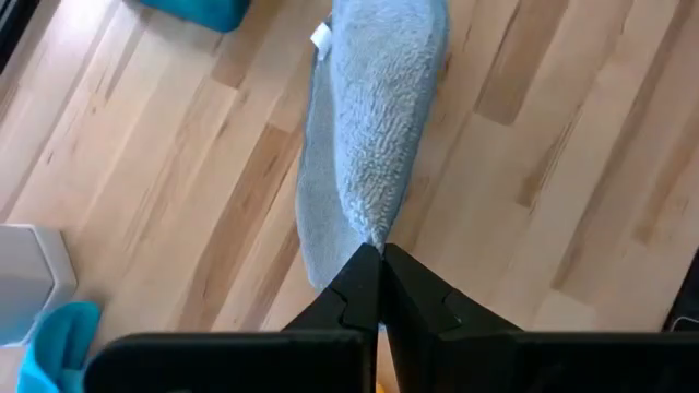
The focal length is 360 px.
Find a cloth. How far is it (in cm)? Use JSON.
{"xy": [67, 329], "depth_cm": 34.3}
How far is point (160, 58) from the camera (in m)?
0.381
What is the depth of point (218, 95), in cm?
36.8
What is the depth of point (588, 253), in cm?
30.8
